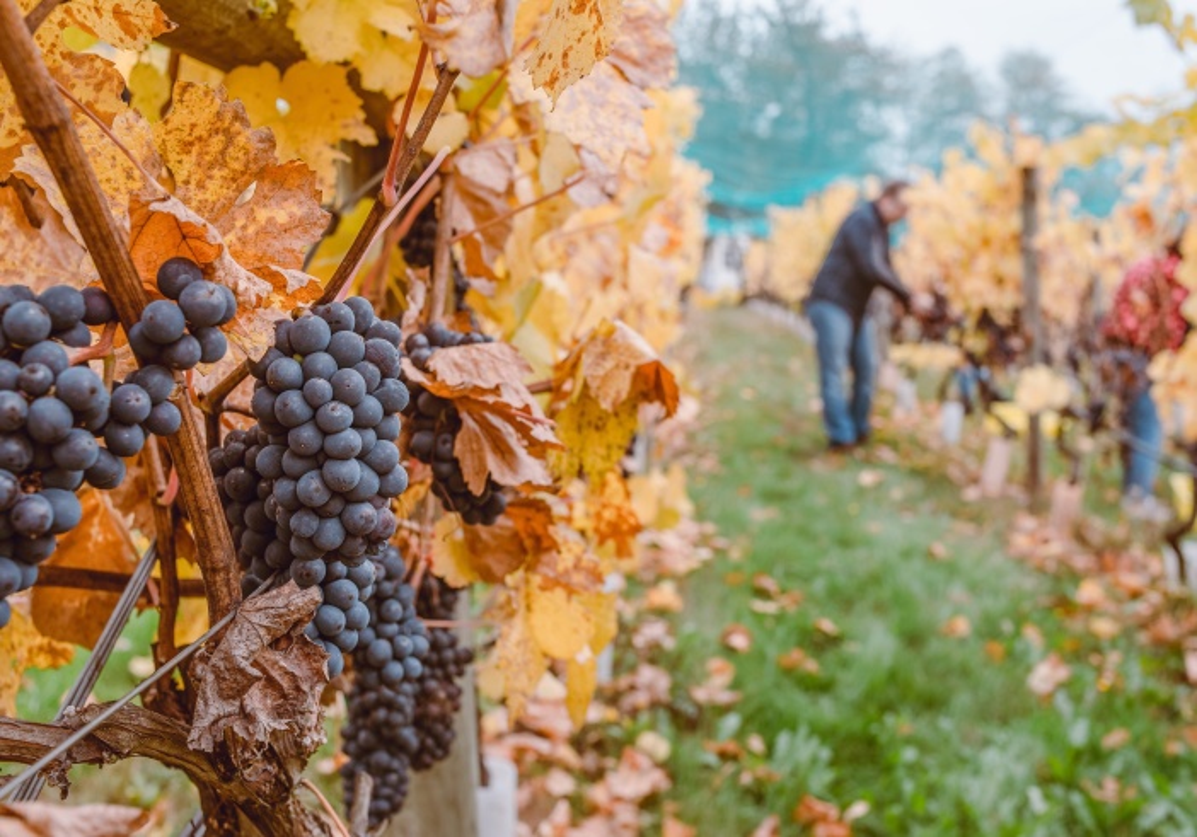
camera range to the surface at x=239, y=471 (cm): 49.7
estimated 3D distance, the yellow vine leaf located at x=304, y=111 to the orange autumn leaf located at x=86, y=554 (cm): 29.9
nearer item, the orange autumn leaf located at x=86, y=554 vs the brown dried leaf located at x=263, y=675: brown dried leaf
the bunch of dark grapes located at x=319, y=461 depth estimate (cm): 46.7
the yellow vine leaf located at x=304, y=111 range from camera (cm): 71.7
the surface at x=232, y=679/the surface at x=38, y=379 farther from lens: surface at x=232, y=679
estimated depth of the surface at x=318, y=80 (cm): 71.2
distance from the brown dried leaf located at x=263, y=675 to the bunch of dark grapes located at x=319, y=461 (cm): 9.1
